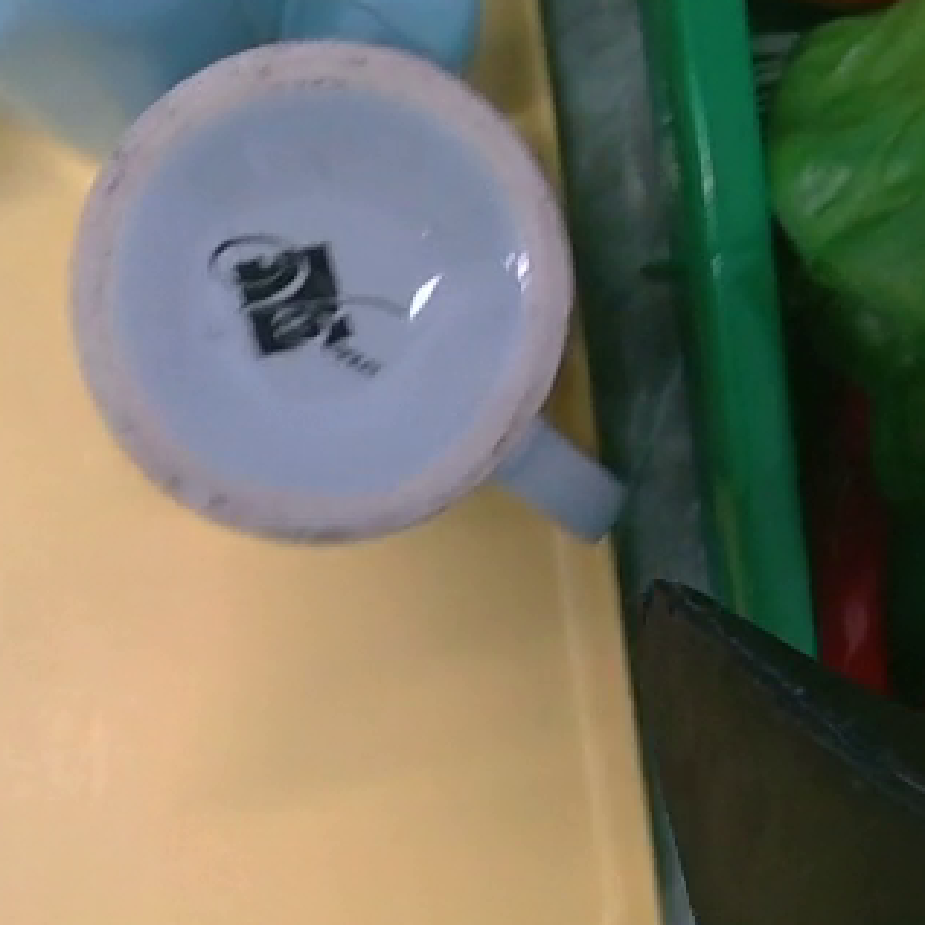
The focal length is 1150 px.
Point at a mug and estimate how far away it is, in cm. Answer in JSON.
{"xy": [324, 269], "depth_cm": 15.6}
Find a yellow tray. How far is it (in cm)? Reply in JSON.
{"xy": [306, 845], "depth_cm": 25.9}
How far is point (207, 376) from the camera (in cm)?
15.5
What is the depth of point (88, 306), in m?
0.150
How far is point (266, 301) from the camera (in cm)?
15.7
